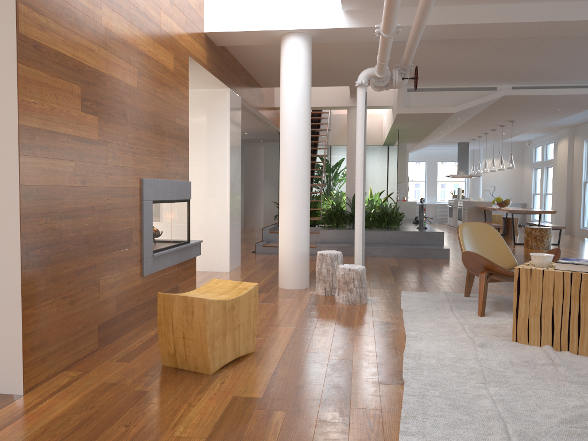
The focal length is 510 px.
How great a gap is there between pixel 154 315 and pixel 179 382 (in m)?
1.47

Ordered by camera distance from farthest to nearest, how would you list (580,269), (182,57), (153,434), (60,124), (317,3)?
(317,3) → (182,57) → (580,269) → (60,124) → (153,434)

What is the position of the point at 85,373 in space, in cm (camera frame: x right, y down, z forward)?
(-114, 84, 279)

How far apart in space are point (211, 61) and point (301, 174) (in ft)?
5.21

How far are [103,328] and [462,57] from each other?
17.4ft

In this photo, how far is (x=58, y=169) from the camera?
8.98 ft

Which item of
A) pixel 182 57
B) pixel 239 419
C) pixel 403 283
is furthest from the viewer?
pixel 403 283

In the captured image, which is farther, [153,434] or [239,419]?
[239,419]

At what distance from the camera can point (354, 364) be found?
2.97 metres

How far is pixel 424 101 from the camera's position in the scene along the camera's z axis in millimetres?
8103

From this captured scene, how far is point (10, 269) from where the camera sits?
2.46 metres

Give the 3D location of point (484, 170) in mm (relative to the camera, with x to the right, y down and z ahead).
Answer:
(4742, -1234, 12646)

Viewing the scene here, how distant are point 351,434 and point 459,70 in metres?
6.10

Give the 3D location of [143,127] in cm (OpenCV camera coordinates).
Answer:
(-112, -69, 379)

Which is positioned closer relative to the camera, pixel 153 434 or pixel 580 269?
pixel 153 434

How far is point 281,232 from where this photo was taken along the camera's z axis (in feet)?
17.5

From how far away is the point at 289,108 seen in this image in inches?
205

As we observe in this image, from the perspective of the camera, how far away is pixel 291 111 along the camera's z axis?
519cm

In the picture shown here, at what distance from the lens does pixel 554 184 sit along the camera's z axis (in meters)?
14.1

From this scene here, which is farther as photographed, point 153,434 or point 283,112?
point 283,112

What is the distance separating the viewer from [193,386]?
2.62 meters

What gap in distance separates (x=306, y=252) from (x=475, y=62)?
349 centimetres

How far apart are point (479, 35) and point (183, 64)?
300cm
